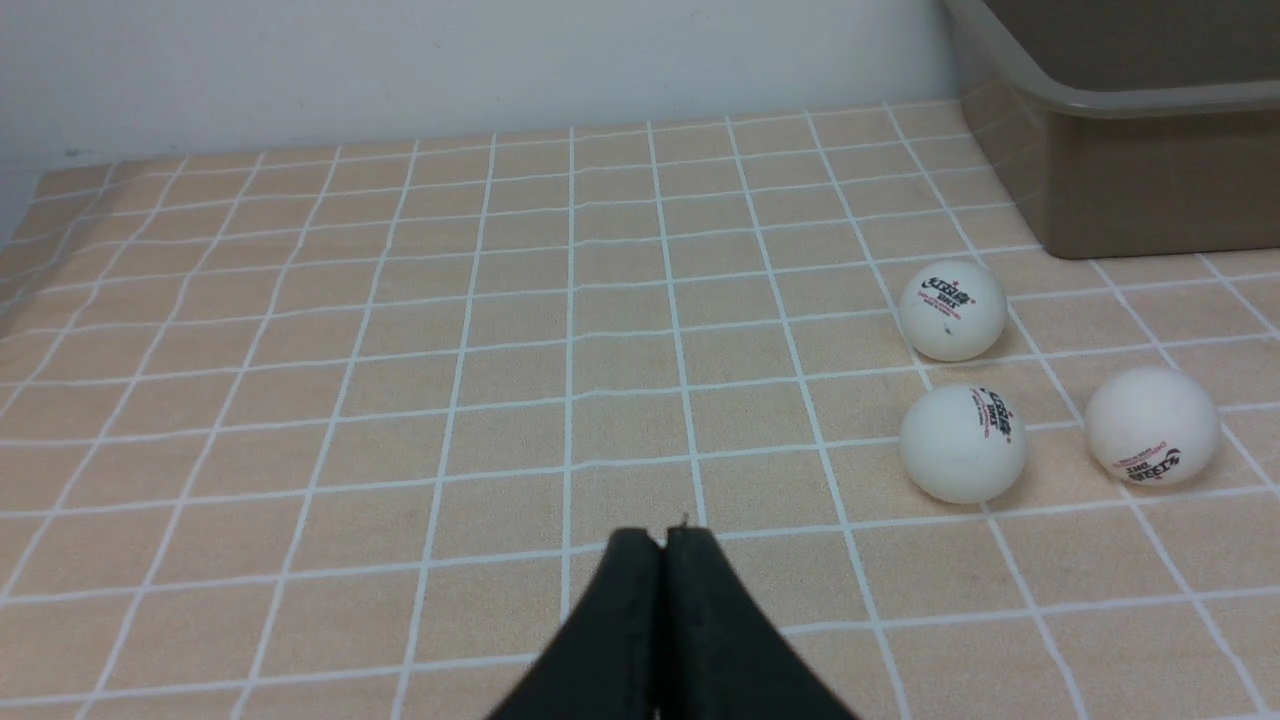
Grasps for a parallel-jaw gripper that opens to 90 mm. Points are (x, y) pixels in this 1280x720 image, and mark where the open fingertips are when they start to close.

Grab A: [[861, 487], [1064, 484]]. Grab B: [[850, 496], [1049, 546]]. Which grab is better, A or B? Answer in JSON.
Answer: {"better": "A", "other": "slips"}

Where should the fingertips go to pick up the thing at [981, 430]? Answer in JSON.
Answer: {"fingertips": [[865, 449], [1055, 493]]}

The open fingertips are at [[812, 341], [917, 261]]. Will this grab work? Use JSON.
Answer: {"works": false, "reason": "misses"}

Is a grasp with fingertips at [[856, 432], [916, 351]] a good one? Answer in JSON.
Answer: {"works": false, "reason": "finger_hits_object"}

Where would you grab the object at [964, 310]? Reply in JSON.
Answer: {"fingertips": [[870, 325], [1028, 349]]}

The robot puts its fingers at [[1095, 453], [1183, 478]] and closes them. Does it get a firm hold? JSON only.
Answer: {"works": false, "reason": "too_narrow"}

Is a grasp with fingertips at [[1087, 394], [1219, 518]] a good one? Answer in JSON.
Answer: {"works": true}

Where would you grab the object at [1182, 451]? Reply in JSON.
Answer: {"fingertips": [[1046, 423], [1240, 489]]}

